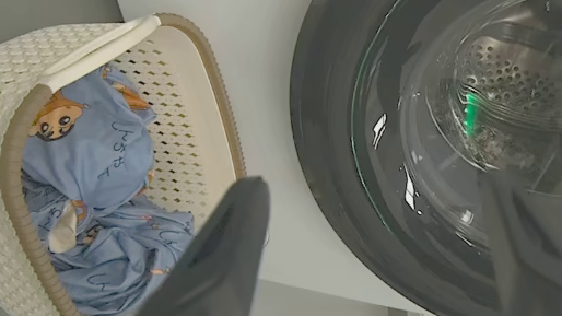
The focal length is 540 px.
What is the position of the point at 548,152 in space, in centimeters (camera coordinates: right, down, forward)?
(25.7, -0.2, 49.3)

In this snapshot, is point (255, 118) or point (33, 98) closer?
point (33, 98)

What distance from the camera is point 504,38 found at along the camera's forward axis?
1.467 ft

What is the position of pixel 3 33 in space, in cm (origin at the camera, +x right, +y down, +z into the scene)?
(-22.2, -10.3, 47.7)

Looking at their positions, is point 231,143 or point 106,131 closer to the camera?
point 106,131

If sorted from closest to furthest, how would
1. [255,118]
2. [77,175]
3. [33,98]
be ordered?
[33,98], [77,175], [255,118]

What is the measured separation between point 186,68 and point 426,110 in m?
0.23

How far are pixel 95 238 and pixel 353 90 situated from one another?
0.26 meters

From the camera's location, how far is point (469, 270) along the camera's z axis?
533 mm

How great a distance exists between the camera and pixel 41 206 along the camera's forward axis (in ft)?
1.57

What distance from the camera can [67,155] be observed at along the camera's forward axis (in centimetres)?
46.1

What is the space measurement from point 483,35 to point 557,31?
6.3 cm

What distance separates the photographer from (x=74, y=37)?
0.42m

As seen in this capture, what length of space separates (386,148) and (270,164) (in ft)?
0.50

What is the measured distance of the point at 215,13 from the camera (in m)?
0.50

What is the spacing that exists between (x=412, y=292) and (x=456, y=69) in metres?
0.24

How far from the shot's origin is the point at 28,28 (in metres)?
0.49

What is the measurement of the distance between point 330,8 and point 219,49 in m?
0.15

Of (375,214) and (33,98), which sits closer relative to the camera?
(33,98)

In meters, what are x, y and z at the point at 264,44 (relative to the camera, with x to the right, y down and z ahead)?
(-0.015, -0.104, 0.501)

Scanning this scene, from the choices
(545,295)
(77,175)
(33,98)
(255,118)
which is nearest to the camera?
(545,295)

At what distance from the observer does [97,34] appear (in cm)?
40.8

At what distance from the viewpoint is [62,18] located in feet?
1.71
